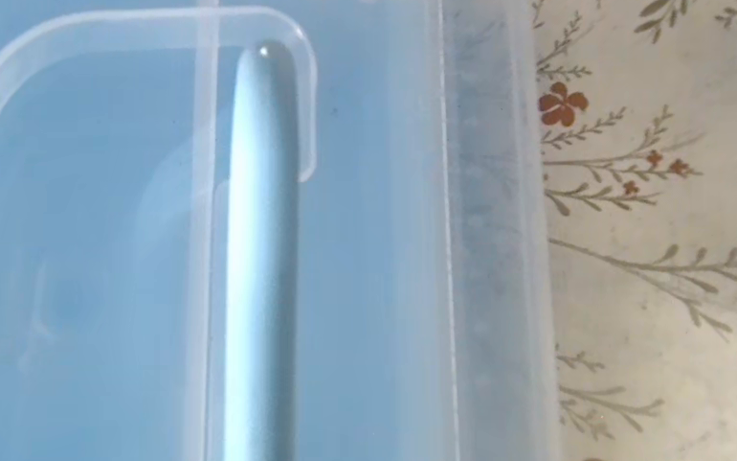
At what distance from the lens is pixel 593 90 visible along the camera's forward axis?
21.5 cm

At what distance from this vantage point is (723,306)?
0.634 ft

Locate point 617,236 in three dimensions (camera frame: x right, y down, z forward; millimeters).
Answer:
(71, 0, 208)

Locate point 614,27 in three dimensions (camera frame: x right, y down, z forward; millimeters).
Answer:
(75, -61, 214)

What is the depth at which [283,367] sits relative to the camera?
0.254ft

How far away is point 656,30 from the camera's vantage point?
0.678 ft

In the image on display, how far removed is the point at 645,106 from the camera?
207 mm

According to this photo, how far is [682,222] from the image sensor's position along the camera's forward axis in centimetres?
19.9

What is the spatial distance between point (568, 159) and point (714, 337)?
6.0cm

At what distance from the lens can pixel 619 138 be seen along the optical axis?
21.0 centimetres

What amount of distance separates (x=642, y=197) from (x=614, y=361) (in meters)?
0.045

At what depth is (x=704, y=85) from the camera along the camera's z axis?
0.652 ft

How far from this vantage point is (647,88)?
207 mm

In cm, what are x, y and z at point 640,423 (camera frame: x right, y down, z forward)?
(7.3, 4.9, 20.2)

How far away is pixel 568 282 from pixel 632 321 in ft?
0.066
